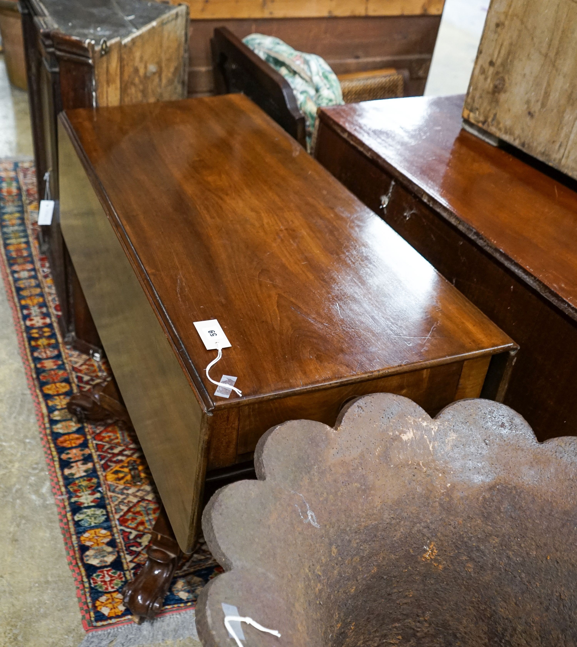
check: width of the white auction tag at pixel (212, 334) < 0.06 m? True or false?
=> true
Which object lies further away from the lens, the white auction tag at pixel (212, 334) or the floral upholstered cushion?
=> the floral upholstered cushion
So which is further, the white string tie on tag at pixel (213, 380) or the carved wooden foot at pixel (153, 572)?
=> the carved wooden foot
